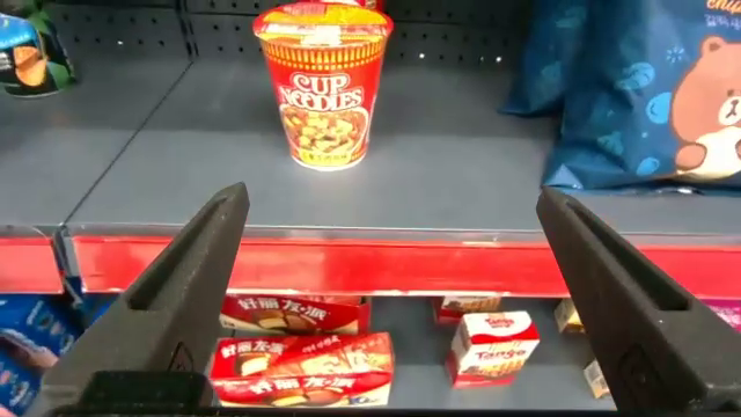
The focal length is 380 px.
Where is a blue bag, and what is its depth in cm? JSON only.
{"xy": [648, 94], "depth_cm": 24.7}
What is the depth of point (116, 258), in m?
0.255
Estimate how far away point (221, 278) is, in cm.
10.0
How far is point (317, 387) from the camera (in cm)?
51.6
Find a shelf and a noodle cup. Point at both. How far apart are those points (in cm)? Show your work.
Shelf: at (464, 162), depth ≈ 31.8 cm
Noodle cup: at (324, 86), depth ≈ 24.7 cm
Gap in the image plane ≈ 11.7 cm
Depth gap = 31.8 − 24.7 = 7.1 cm
Total distance = √(gap in the image plane² + depth gap²) = √(11.7² + 7.1²) = 13.7 cm
